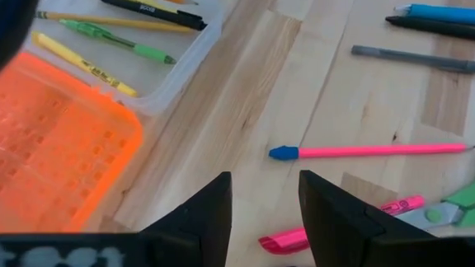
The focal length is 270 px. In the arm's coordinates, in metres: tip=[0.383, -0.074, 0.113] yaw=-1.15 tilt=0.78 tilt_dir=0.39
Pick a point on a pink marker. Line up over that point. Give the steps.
Pink marker: pixel (289, 241)
Spot straight below the gripper: (253, 221)
Error right in the picture ≈ 0.027 m
Error up in the picture ≈ -0.015 m
Picture right, in the arm's axes = (cos(yaw), sin(yaw)) = (cos(-1.15), sin(-1.15)) = (0.408, -0.913)
Picture up, in the arm's axes = (-sin(yaw), cos(yaw)) = (0.913, 0.408)
Move = error right × picture right + error up × picture up = 0.027 × (0.408, -0.913) + (-0.015) × (0.913, 0.408) = (-0.003, -0.031) m
Target = tip + move = (0.383, -0.074) + (-0.003, -0.031) = (0.380, -0.105) m
Distance to move = √((-0.003)² + (-0.031)²) = 0.031 m
Lined up already (within 0.02 m)? 0.031 ≥ 0.02, so no
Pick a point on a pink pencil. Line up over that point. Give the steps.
Pink pencil: pixel (374, 152)
Spot straight below the gripper: (253, 221)
Error right in the picture ≈ 0.108 m
Error up in the picture ≈ 0.057 m
Picture right, in the arm's axes = (cos(yaw), sin(yaw)) = (cos(-1.15), sin(-1.15)) = (0.408, -0.913)
Picture up, in the arm's axes = (-sin(yaw), cos(yaw)) = (0.913, 0.408)
Move = error right × picture right + error up × picture up = 0.108 × (0.408, -0.913) + 0.057 × (0.913, 0.408) = (0.096, -0.075) m
Target = tip + move = (0.383, -0.074) + (0.096, -0.075) = (0.479, -0.149) m
Distance to move = √(0.096² + (-0.075)²) = 0.122 m
Lined up already (within 0.02 m)? 0.122 ≥ 0.02, so no
